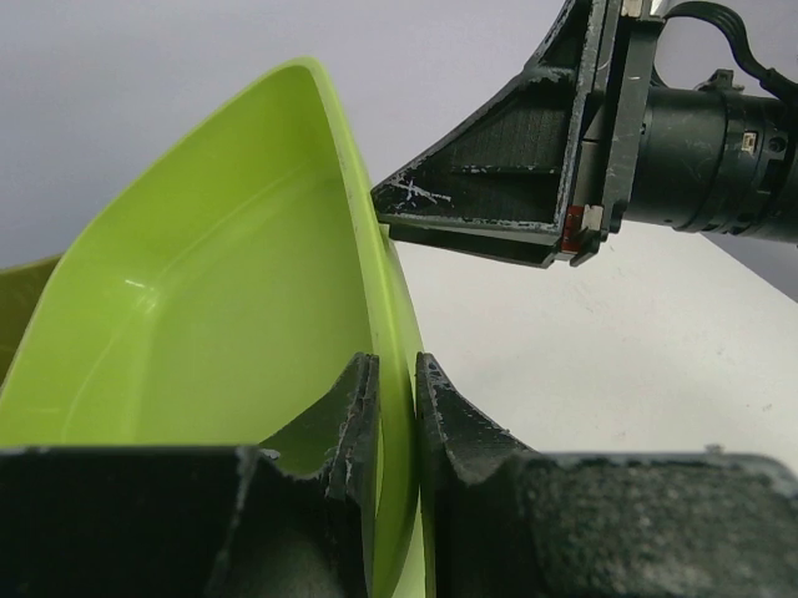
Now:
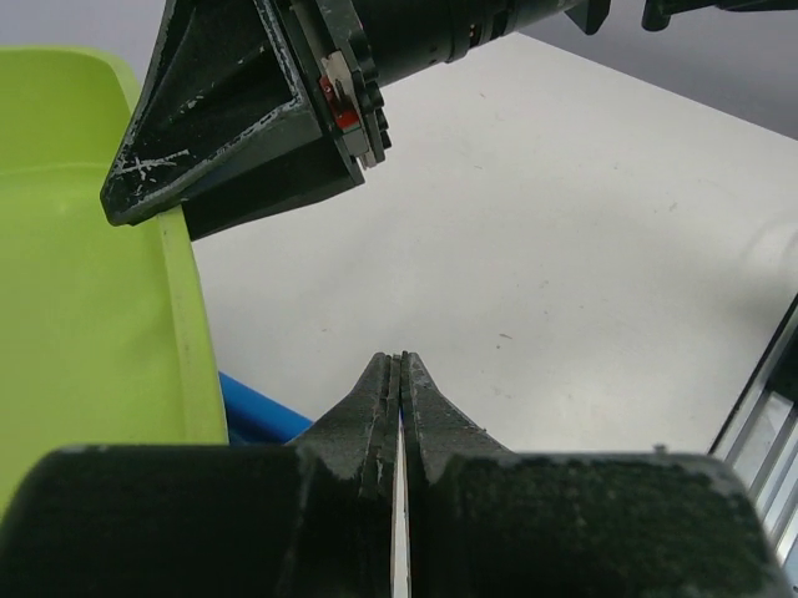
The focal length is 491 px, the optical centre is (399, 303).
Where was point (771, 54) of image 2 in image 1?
out of view
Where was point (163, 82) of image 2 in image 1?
moved
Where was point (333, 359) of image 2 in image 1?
hidden
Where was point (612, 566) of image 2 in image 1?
on the gripper
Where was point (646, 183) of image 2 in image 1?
[742, 376]
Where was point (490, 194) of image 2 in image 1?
[591, 337]
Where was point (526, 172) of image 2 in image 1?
[630, 329]
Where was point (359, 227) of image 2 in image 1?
[468, 327]
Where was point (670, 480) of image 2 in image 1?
on the gripper
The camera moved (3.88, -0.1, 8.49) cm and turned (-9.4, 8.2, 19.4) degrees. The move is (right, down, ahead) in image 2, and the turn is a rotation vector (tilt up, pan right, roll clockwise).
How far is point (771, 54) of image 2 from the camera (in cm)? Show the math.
Match in image 1: out of view, so can't triangulate
Estimated depth ≈ 65.3 cm
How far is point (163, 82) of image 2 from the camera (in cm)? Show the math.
Match in image 1: it moved, so can't triangulate
Estimated depth ≈ 16.5 cm
